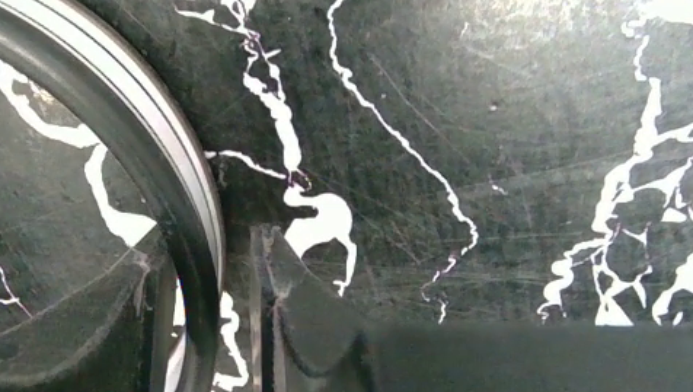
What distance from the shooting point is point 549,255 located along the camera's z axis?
0.531ft

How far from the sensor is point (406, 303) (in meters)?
0.17

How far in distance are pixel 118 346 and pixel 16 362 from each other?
2.1 cm

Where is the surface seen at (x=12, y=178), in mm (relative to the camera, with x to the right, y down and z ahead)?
(-89, -4, 156)

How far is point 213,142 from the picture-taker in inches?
5.83

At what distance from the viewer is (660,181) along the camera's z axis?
14.9 centimetres

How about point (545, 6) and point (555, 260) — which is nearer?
point (545, 6)

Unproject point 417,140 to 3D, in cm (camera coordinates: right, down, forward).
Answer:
(1.5, -1.3, 14.6)

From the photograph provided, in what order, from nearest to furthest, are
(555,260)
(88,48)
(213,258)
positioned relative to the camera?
(88,48) < (213,258) < (555,260)

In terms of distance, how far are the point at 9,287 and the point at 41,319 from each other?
0.365ft

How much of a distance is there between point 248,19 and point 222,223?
0.166ft

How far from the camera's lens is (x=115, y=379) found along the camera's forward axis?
0.08m

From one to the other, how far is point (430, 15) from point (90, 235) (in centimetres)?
10.5

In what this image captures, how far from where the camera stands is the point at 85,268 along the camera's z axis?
17.2cm

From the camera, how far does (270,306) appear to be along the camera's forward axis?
0.320 ft

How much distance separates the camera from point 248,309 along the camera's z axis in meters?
0.18

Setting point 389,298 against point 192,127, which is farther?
point 389,298

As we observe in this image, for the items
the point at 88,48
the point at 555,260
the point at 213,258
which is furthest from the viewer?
the point at 555,260

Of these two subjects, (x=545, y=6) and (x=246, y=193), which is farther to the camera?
(x=246, y=193)

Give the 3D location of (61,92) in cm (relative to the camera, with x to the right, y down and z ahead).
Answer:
(-5.3, -1.9, 11.1)

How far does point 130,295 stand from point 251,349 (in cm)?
9.4

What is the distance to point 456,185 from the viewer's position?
0.15m

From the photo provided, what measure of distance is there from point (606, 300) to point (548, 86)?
61 millimetres
